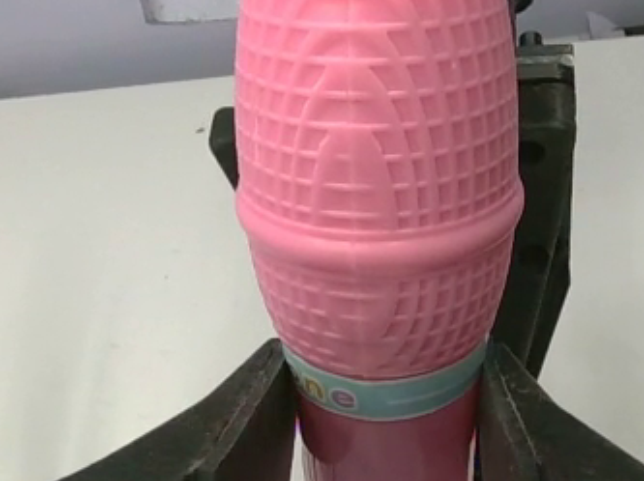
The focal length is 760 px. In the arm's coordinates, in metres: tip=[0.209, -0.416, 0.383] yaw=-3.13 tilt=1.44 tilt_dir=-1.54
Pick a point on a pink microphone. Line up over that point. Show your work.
Pink microphone: pixel (376, 163)
Where the gripper would land: (390, 363)
Error right in the picture ≈ 0.010 m
Error up in the picture ≈ 0.002 m
Picture right, in the arm's axes = (cos(yaw), sin(yaw)) = (cos(-3.13), sin(-3.13)) = (-1.000, -0.012)
Picture up, in the arm's axes = (-sin(yaw), cos(yaw)) = (0.012, -1.000)
Move = error right × picture right + error up × picture up = 0.010 × (-1.000, -0.012) + 0.002 × (0.012, -1.000) = (-0.010, -0.002) m
New position = tip + move = (0.209, -0.416) + (-0.010, -0.002) = (0.199, -0.418) m
Length of the move = √((-0.010)² + (-0.002)²) = 0.010 m
Already lined up (within 0.02 m)? 0.010 < 0.02, so yes
